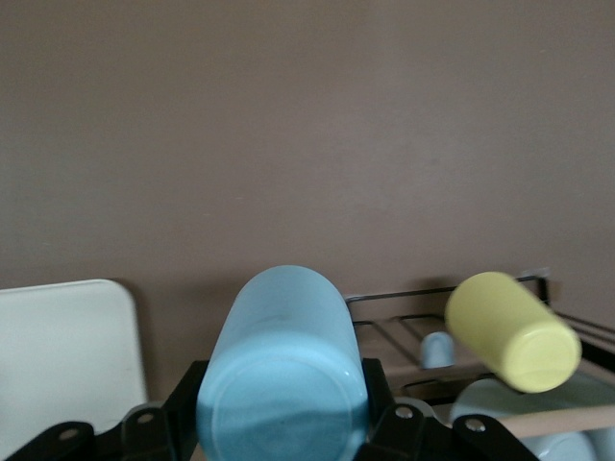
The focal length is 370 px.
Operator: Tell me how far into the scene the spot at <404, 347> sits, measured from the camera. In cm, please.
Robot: Roughly 42.1 cm.
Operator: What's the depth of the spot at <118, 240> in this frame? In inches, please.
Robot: 15.7 in.
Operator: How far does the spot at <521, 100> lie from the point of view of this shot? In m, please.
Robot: It's about 0.421 m away.
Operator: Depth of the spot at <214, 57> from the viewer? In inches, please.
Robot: Around 15.7 in.
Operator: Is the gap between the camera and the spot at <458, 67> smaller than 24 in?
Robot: yes
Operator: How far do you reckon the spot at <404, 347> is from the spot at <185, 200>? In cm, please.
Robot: It's about 29.3 cm.
